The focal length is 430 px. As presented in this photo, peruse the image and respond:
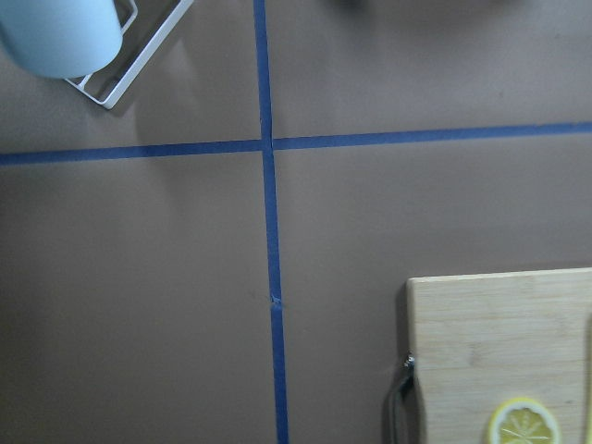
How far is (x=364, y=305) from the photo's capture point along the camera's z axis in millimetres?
368

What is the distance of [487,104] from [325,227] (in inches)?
7.07

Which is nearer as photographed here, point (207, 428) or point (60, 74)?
point (60, 74)

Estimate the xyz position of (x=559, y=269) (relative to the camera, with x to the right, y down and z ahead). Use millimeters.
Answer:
(226, 39, 370)

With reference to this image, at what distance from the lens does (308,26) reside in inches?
14.87

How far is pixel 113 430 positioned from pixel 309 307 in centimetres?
19.4

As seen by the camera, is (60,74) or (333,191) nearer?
(60,74)

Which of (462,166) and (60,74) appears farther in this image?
(462,166)

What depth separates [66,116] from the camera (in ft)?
1.218

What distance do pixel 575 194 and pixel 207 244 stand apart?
323 mm

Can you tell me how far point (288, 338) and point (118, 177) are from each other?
200 mm

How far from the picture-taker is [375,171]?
374 mm

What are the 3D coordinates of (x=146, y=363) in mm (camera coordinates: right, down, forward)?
(-126, 118, 363)

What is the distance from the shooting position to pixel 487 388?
35.1 cm

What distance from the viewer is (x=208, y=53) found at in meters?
0.376

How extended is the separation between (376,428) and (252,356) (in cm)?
12.1

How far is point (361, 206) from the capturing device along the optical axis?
372 mm

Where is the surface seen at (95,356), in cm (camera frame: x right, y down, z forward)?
(-16.9, 11.2, 36.3)

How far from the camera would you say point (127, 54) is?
37.2 cm

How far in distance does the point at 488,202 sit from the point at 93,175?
13.46 inches

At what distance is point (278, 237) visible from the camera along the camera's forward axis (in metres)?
0.370
